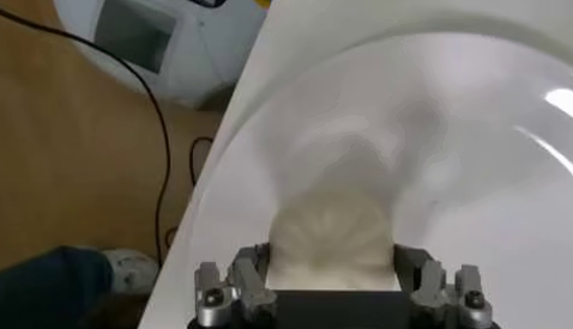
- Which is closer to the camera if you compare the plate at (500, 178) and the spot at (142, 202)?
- The plate at (500, 178).
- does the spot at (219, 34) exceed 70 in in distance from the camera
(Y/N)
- N.
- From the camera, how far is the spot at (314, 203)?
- Roughly 9.3 in.
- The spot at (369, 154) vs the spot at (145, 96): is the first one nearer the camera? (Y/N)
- Y.
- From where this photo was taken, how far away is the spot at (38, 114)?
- Roughly 45.9 in.
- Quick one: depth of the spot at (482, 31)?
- Roughly 10.1 in.
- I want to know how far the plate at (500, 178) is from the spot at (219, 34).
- Roughly 27.0 in.
